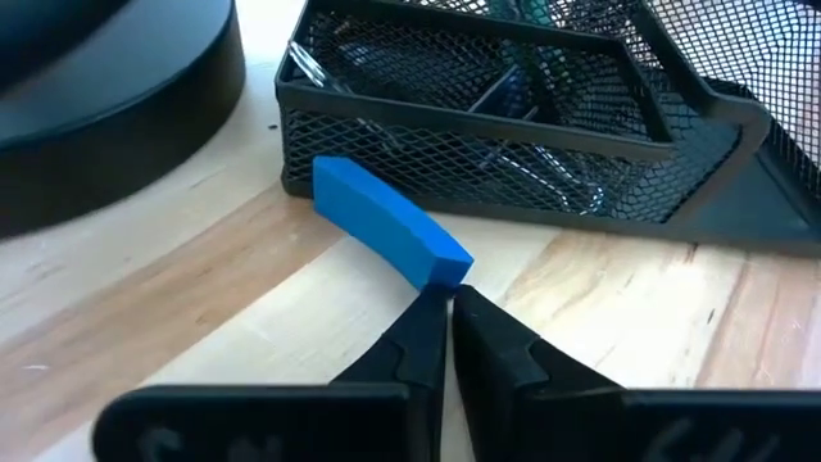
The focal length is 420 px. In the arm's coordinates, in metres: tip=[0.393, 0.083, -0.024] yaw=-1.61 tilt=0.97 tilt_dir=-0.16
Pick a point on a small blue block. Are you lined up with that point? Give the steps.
Small blue block: at (440, 267)
Where the gripper would land, going straight down: (451, 307)
Offset right in the image ≈ -0.008 m
Offset up in the image ≈ 0.000 m
Image right, in the arm's axes = (cos(yaw), sin(yaw)) = (cos(-1.61), sin(-1.61)) = (-0.039, -0.999)
Image up, in the arm's axes = (-sin(yaw), cos(yaw)) = (0.999, -0.039)
Move = offset right × image right + offset up × image up = -0.008 × (-0.039, -0.999) + 0.000 × (0.999, -0.039) = (0.000, 0.008) m
New position = tip + move = (0.393, 0.083) + (0.000, 0.008) = (0.393, 0.091) m
Length of the move = √(0.000² + 0.008²) = 0.008 m
Lined up (within 0.02 m)? 0.008 < 0.02, so yes
